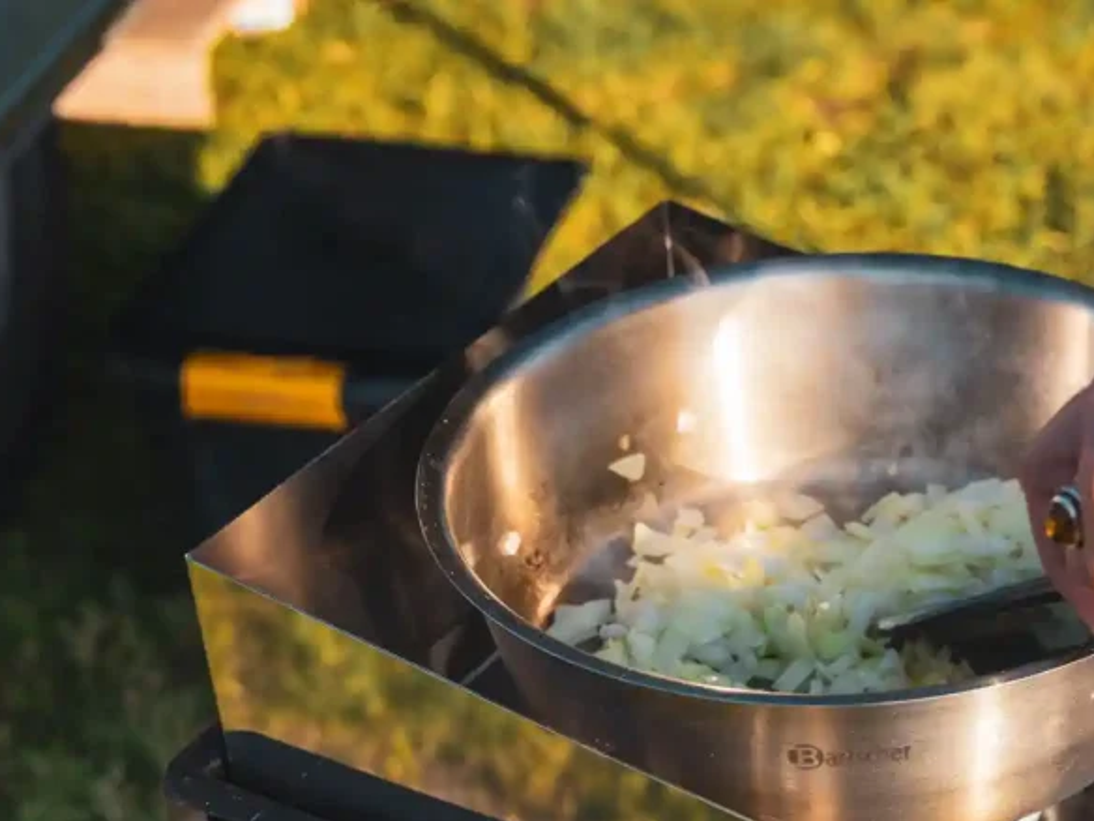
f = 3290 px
**Question:** Checking: how far is the metal spatula at x=1036, y=595 from my camera right now, in centimetres? Number only.
**Answer:** 118

**Question:** I want to know how far the black plastic storage box at x=325, y=300 is from the camera. Measure in centimetres. Number only.
**Answer:** 193

**Question:** Estimate the camera's range to pixel x=827, y=156. Measure in centimetres. Number only.
**Answer:** 240

**Question:** Pixel x=735, y=353 and pixel x=675, y=44: which one is nearer to the camera?
**Answer:** pixel x=735, y=353

**Question:** Estimate the real-world distance between the metal spatula at x=1036, y=595 and the black plastic storage box at x=325, y=300. Measure in centimetres. Number only.
**Answer:** 86

**Question:** Between pixel x=735, y=353 and pixel x=1070, y=141, what's the distance, in centimetres? Number only.
**Answer:** 115

**Question:** From the camera, how far is pixel x=1070, y=141, in centimetres? Number only.
**Answer:** 240

